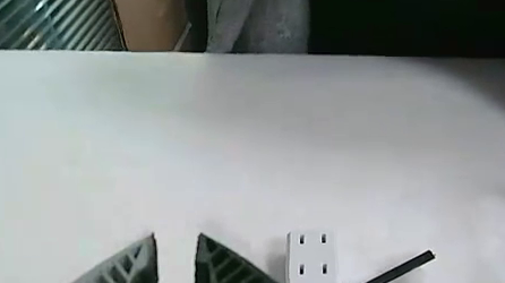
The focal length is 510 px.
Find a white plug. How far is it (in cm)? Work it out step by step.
Location: (313, 268)
Edge pixels: (286, 281), (339, 273)
Span in pixels = √((339 − 286)² + (281 − 273)²) = 54 px
True span ≈ 2.8 cm
Depth = focal length × true span / span in pixels = 510 × 2.8 / 54 = 26.4 cm
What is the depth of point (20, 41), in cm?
91.3
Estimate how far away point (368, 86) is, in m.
0.44
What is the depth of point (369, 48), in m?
0.52
